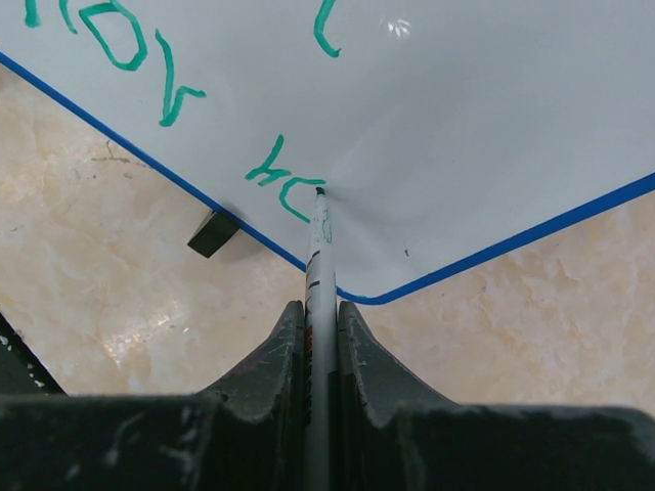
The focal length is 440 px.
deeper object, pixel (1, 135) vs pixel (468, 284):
pixel (468, 284)
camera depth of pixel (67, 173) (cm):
22.2
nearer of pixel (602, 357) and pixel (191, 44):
pixel (191, 44)
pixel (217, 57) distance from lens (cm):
15.0
